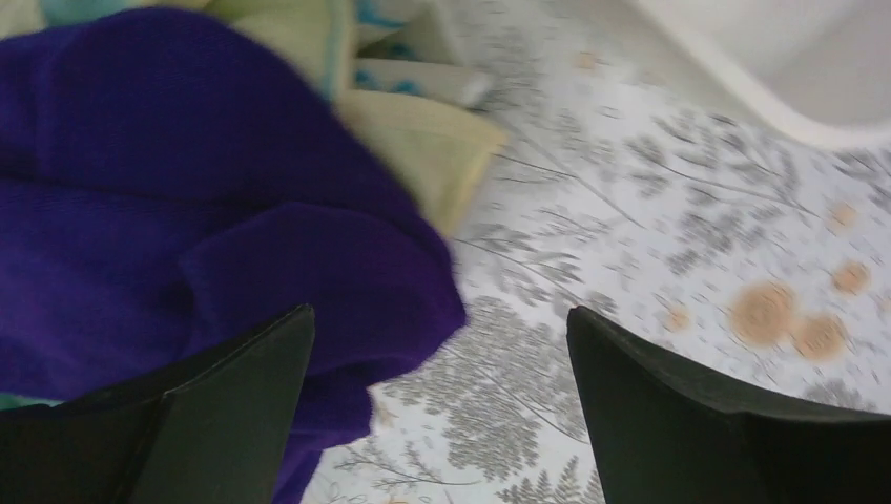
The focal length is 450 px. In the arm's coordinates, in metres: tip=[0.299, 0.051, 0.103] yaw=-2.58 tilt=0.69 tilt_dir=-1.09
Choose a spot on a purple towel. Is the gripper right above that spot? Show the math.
Purple towel: pixel (202, 210)
Where the gripper would land: (434, 277)
Error right in the image ≈ -0.086 m
Error up in the image ≈ 0.033 m
Image right, in the arm's axes = (cos(yaw), sin(yaw)) = (cos(-2.58), sin(-2.58)) = (-0.846, -0.533)
Image up, in the arm's axes = (-sin(yaw), cos(yaw)) = (0.533, -0.846)
Move = error right · image right + error up · image up = -0.086 · (-0.846, -0.533) + 0.033 · (0.533, -0.846) = (0.090, 0.018) m
Goal = tip + move = (0.299, 0.051) + (0.090, 0.018) = (0.389, 0.069) m
Length of the move = √(0.090² + 0.018²) = 0.092 m
Lined up (within 0.02 m)? 0.092 ≥ 0.02, so no
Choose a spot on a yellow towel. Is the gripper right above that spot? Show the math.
Yellow towel: pixel (434, 142)
Where the gripper would land: (434, 277)
Error right in the image ≈ 0.001 m
Error up in the image ≈ 0.060 m
Image right, in the arm's axes = (cos(yaw), sin(yaw)) = (cos(-2.58), sin(-2.58)) = (-0.846, -0.533)
Image up, in the arm's axes = (-sin(yaw), cos(yaw)) = (0.533, -0.846)
Move = error right · image right + error up · image up = 0.001 · (-0.846, -0.533) + 0.060 · (0.533, -0.846) = (0.031, -0.051) m
Goal = tip + move = (0.299, 0.051) + (0.031, -0.051) = (0.330, 0.000) m
Length of the move = √(0.031² + (-0.051)²) = 0.060 m
Lined up (within 0.02 m)? 0.060 ≥ 0.02, so no
